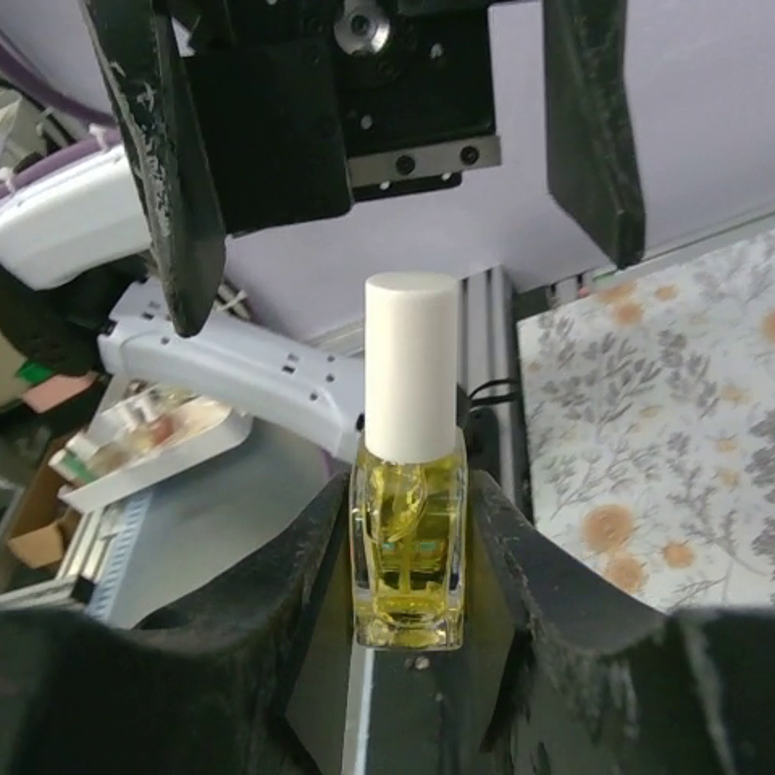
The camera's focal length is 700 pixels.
length (the white cap) (cm)	3
distance from camera to the white cap (cm)	11
